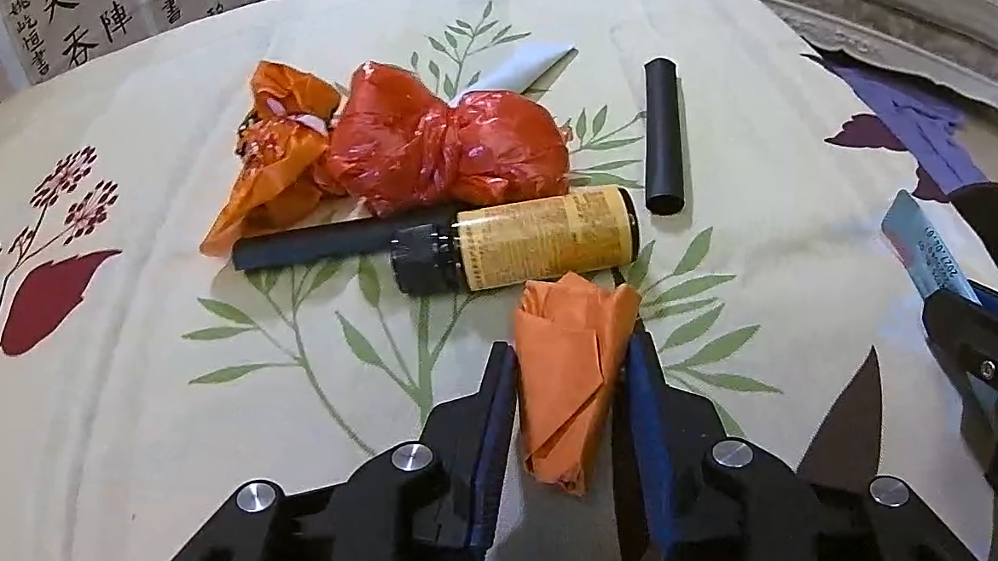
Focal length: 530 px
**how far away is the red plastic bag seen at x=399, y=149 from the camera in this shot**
About 15.4cm.

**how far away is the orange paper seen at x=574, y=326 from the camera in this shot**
About 12.2cm.

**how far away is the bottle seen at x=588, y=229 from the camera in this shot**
About 14.8cm.

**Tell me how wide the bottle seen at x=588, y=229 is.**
About 2.2cm.

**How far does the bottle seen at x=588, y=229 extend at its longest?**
About 7.2cm.

